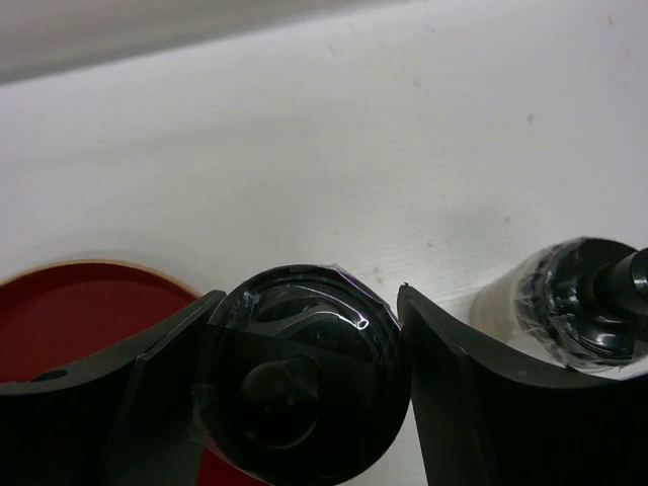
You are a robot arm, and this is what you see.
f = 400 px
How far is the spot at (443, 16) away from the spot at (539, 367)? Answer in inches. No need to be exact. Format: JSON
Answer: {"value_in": 14}
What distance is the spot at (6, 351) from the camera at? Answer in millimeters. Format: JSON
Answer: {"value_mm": 295}
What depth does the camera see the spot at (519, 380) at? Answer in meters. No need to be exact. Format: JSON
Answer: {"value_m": 0.06}
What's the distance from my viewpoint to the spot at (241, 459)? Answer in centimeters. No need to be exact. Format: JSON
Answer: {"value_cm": 10}
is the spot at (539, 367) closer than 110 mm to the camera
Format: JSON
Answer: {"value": true}
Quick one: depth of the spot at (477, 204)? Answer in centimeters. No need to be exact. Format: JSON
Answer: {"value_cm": 30}
